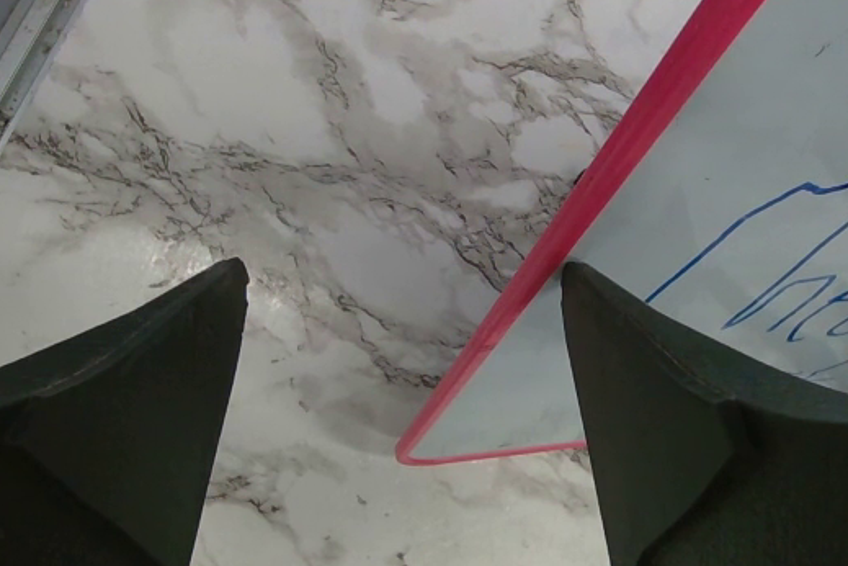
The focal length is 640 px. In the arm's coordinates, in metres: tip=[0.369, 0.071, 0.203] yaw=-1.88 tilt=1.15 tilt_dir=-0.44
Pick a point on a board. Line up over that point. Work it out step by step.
Board: pixel (762, 195)
Going straight down, the gripper lands at: (314, 324)
Offset right in the picture ~ 0.068 m
Offset up in the picture ~ 0.014 m
Picture right, in the arm's axes = (cos(yaw), sin(yaw)) = (cos(-1.88), sin(-1.88)) = (-0.304, -0.953)
Picture up, in the arm's axes = (-sin(yaw), cos(yaw)) = (0.953, -0.304)
Move = offset right * picture right + offset up * picture up = 0.068 * (-0.304, -0.953) + 0.014 * (0.953, -0.304) = (-0.007, -0.069) m
New position = tip + move = (0.369, 0.071) + (-0.007, -0.069) = (0.362, 0.002) m
Distance to move = sqrt((-0.007)**2 + (-0.069)**2) = 0.069 m
Lined up before moving (within 0.02 m)? 0.069 >= 0.02, so no
